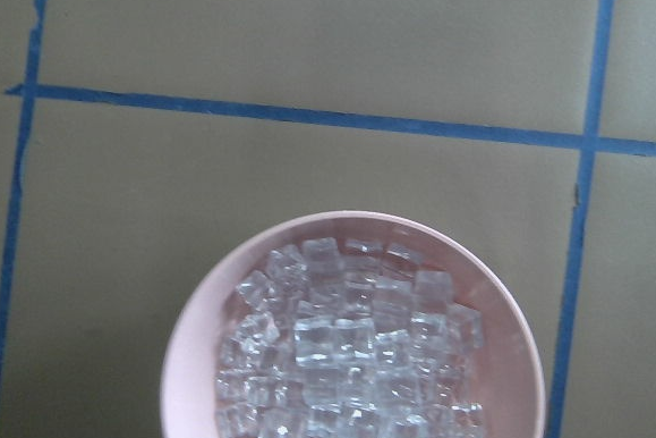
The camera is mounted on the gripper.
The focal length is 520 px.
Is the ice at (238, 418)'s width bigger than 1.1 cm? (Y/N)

Y

